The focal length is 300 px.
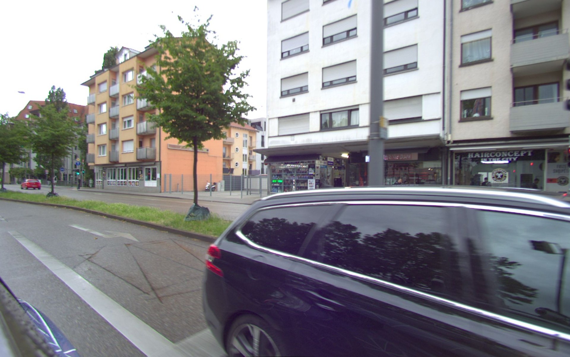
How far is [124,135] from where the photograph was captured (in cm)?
3762

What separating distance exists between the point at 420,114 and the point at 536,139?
532 cm

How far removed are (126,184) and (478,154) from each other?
38.8 meters

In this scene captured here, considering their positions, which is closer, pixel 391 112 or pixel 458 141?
pixel 458 141

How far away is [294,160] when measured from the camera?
70.2 feet

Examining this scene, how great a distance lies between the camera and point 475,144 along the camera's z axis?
49.5 feet

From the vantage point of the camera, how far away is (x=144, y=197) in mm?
30048

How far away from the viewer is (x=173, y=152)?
35.5 m

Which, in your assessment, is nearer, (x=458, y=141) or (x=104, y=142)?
(x=458, y=141)

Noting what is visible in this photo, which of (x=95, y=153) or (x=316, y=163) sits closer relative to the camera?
(x=316, y=163)

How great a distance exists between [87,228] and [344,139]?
15.3 metres

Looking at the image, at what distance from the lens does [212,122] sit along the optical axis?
9458mm

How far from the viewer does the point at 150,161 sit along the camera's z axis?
35.4 meters

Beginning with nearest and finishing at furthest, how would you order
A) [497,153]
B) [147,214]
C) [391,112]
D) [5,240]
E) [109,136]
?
[5,240]
[147,214]
[497,153]
[391,112]
[109,136]

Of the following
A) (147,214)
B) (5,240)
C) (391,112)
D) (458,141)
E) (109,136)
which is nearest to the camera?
(5,240)

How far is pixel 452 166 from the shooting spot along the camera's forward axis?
15895 mm

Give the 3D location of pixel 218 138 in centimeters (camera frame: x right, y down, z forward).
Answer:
(-212, -129, 1013)

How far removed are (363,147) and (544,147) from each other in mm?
8496

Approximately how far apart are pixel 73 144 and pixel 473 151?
2420 centimetres

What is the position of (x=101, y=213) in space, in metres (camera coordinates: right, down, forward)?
(-7.57, 1.48, 12.53)

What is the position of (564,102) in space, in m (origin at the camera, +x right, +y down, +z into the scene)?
(11.94, -3.05, 12.45)

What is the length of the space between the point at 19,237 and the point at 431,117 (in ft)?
60.0

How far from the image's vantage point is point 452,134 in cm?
1593
